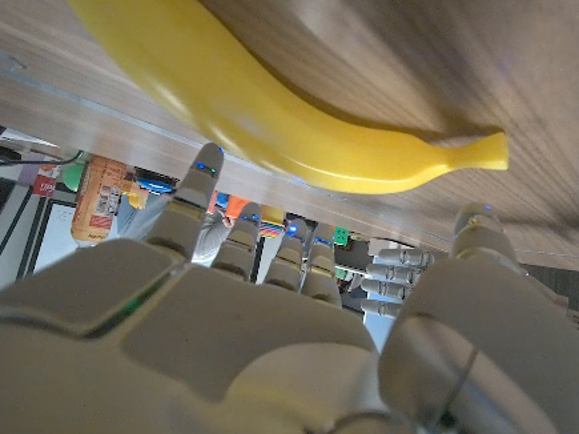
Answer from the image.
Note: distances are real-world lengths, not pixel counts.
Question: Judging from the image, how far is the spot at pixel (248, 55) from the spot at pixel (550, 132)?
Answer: 13.1 cm.

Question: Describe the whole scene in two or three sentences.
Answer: A pale grey robot hand with small blue lights on its fingers reaches out below a yellow banana lying on a wood-grain surface. The view is tilted, so the surface fills the upper part of the picture. Behind the fingers is a cluttered background with an orange cylindrical container, other colourful items and what looks like another robot hand.

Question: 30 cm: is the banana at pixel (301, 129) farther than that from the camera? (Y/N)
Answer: N.

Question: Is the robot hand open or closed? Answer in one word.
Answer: Open

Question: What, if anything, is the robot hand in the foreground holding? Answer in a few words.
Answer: It doesn't appear to be holding anything.

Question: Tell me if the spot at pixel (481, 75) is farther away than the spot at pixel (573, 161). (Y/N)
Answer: N.

